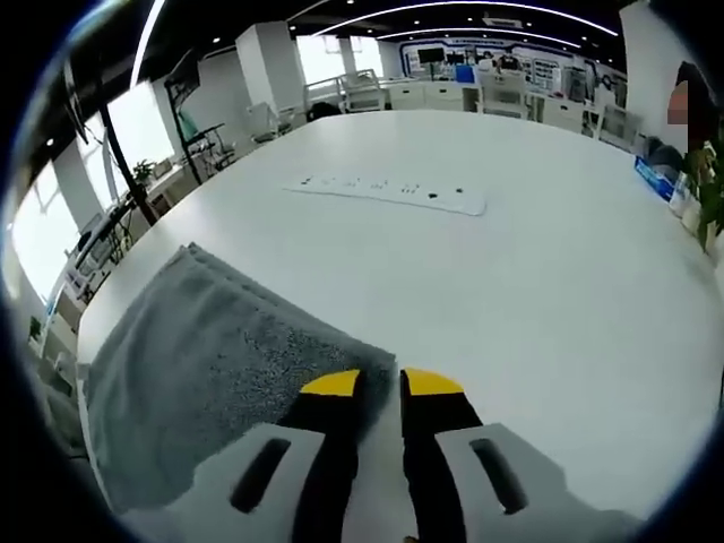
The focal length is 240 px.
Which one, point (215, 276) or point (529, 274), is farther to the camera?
point (215, 276)

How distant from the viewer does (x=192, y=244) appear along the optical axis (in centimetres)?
29.1

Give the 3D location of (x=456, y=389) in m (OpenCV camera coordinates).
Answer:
(0.033, 0.052, 0.085)

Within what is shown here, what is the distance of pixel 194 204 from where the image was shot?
448 mm

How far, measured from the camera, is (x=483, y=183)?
0.269m

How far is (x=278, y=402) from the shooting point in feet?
0.386

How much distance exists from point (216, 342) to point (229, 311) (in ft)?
0.104

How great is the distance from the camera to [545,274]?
0.159 meters

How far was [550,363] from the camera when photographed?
4.39 inches

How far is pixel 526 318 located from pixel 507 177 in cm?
22.4

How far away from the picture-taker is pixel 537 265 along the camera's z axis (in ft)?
0.547

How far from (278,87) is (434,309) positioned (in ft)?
14.798

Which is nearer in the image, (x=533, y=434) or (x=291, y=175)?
(x=533, y=434)

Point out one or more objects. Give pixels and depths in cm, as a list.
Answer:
- towel (204, 351): 15.2 cm
- white power strip (390, 194): 28.0 cm
- counter (532, 294): 15.0 cm

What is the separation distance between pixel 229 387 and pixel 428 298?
157mm

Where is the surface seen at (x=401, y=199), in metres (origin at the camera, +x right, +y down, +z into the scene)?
(0.030, -0.074, 0.267)

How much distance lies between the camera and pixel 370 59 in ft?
14.728

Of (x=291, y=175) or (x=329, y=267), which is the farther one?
(x=291, y=175)
